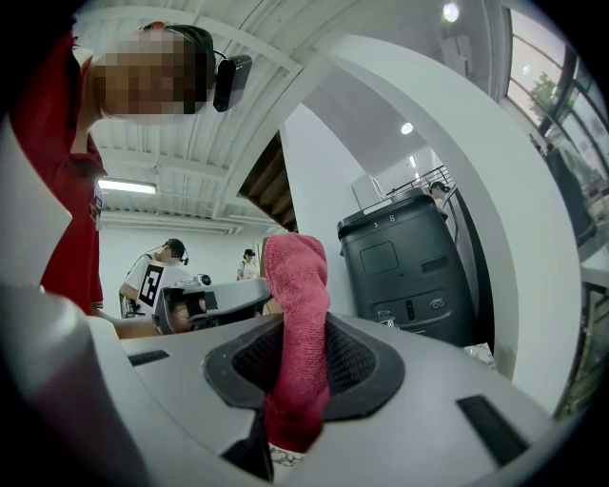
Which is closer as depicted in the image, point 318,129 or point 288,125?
point 288,125

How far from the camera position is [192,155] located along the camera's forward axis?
1580 mm

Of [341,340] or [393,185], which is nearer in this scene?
[341,340]

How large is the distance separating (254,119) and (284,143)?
1.786ft

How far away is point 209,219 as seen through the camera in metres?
2.987

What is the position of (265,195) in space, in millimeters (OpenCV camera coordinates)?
(-698, -842, 2486)

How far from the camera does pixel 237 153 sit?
164.8 centimetres

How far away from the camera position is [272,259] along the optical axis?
110mm

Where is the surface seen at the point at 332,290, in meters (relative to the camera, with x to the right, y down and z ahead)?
(0.183, 0.318, 0.898)

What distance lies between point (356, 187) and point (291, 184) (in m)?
1.126

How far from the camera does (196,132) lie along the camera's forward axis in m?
1.295

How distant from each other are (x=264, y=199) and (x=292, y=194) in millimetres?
1666

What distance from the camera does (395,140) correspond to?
266.2 centimetres

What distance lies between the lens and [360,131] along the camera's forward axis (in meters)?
2.506

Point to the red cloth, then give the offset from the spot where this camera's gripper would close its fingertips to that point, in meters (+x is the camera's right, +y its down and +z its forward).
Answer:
[297, 284], offset (0.002, -0.022, -0.004)

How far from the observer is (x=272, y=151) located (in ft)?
5.840

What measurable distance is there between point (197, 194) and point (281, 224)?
70.16 inches

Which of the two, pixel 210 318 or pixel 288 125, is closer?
pixel 210 318
